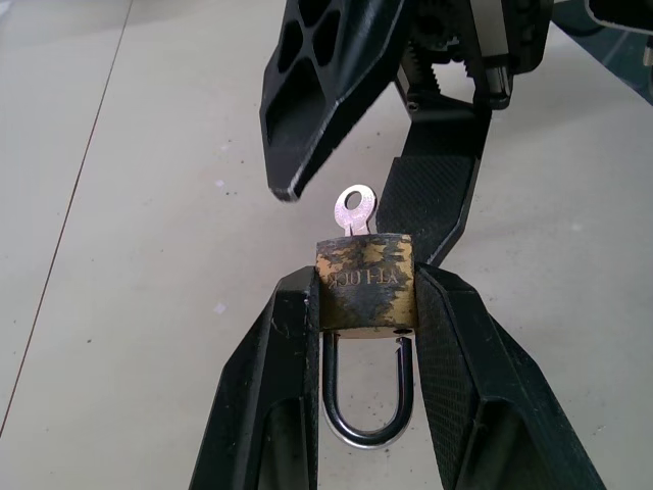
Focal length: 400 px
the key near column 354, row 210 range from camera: 10.5 cm
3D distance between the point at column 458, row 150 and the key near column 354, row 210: 4.3 cm
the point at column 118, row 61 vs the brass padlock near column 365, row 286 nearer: the brass padlock near column 365, row 286
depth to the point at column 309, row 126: 8.0 cm
